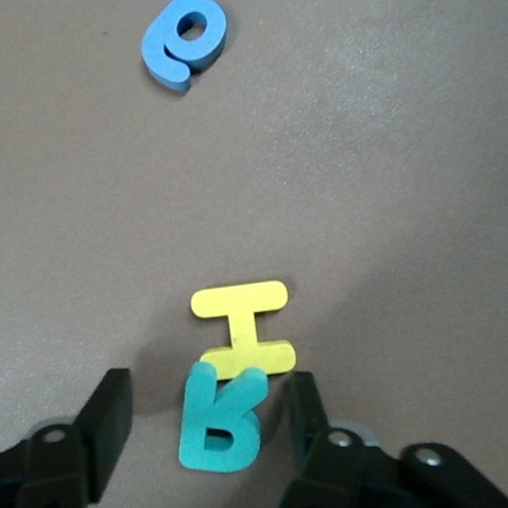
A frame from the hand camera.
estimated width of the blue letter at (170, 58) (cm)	3.4
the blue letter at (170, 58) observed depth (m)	0.169
